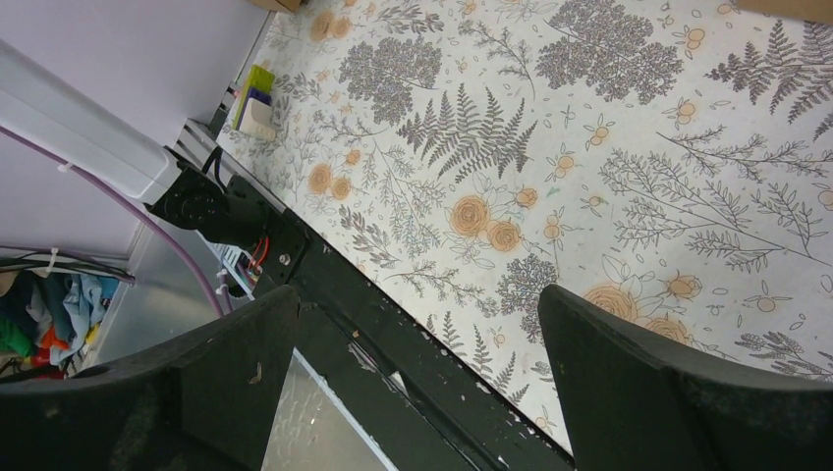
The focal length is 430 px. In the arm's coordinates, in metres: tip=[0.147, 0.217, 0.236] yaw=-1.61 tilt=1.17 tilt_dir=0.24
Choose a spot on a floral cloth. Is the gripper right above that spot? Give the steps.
Floral cloth: pixel (527, 144)
Spot straight below the gripper: (579, 313)
Error right in the image: about -0.034 m
Error up in the image: about 0.152 m
Image right, in the arm's axes = (cos(yaw), sin(yaw)) = (cos(-1.61), sin(-1.61)) = (-0.039, -0.999)
Image up, in the arm's axes = (-sin(yaw), cos(yaw)) = (0.999, -0.039)
Move = error right * image right + error up * image up = -0.034 * (-0.039, -0.999) + 0.152 * (0.999, -0.039) = (0.153, 0.028) m
New position = tip + move = (0.147, 0.217) + (0.153, 0.028) = (0.300, 0.245) m
Length of the move = sqrt(0.153^2 + 0.028^2) = 0.156 m
Lined up (within 0.02 m)? 0.156 >= 0.02, so no
